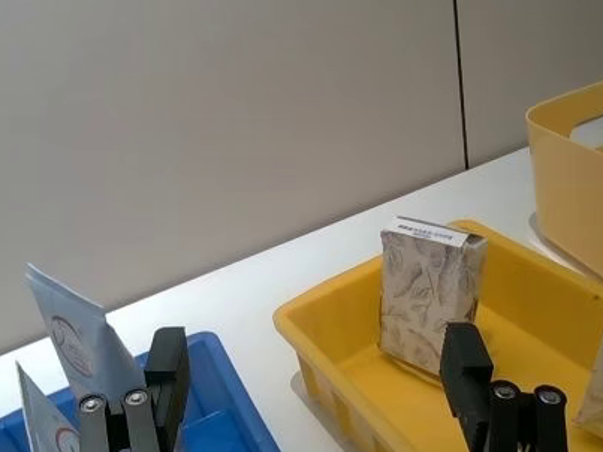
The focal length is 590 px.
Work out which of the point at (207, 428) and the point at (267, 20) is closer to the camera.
the point at (207, 428)
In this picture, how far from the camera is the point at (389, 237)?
15.5 in
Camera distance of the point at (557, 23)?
27.2 in
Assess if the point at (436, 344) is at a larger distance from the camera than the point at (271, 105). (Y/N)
N
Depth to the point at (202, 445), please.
16.3 in
